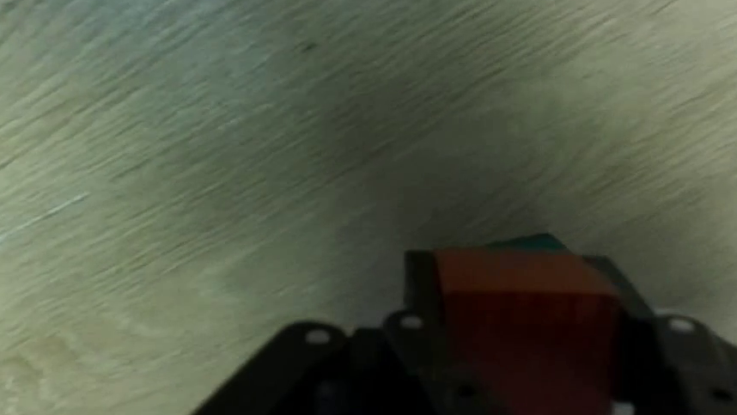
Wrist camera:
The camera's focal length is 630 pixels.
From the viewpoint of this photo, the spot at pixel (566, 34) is 9 inches away.
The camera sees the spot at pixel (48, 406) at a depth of 10 inches.
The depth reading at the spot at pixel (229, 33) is 8 inches.
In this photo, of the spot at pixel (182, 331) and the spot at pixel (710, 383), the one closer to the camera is the spot at pixel (710, 383).
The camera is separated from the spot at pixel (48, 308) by 9 inches.
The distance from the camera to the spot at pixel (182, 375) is 10 inches.
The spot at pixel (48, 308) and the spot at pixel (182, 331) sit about 2 inches from each other.
